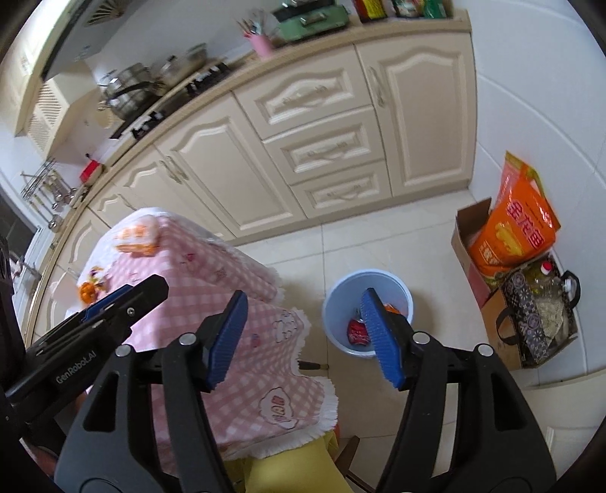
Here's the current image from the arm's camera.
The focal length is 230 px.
(1) In this picture, how far from the camera is pixel [175, 96], in centimetres?
Solution: About 83.0 cm
(2) Camera-to-light blue bin at [337, 295] range, in centimetres?
Solution: About 66.4 cm
(3) Which one's nearer, pixel [354, 54] or pixel [106, 215]?
Solution: Pixel [354, 54]
(4) So is pixel [342, 234] further from the camera than 80 cm, would you say? Reply YES or NO.
Solution: YES
